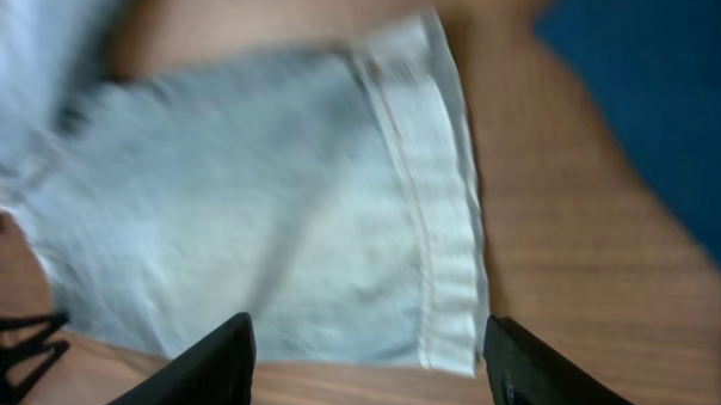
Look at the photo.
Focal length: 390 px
Where does the navy cloth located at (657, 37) sit laterally compared with the fingertips? 9.9 centimeters to the right
remaining TCP advance to the navy cloth? 7.6 centimeters
